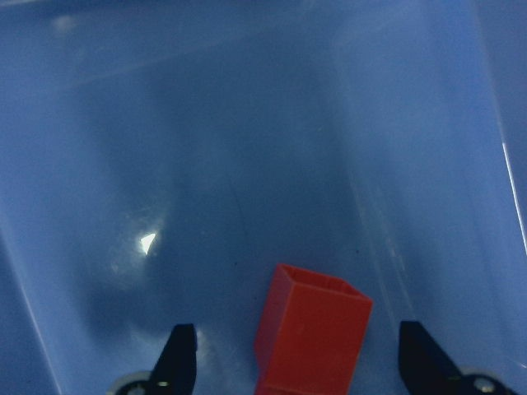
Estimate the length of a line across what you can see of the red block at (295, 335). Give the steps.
True span: about 3.9 cm
Edge pixels: (259, 326), (358, 352)
Apparent span = sqrt((358 - 259)^2 + (352 - 326)^2) = 102 px
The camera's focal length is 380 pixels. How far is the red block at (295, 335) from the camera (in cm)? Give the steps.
Distance = focal length * true span / apparent span = 380 * 3.9 / 102 = 14.5 cm
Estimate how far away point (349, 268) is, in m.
0.167
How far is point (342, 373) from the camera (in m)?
0.135
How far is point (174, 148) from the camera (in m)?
0.152
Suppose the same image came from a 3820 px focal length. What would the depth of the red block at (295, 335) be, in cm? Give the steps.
Distance = focal length * true span / apparent span = 3820 * 3.9 / 102 = 146.1 cm
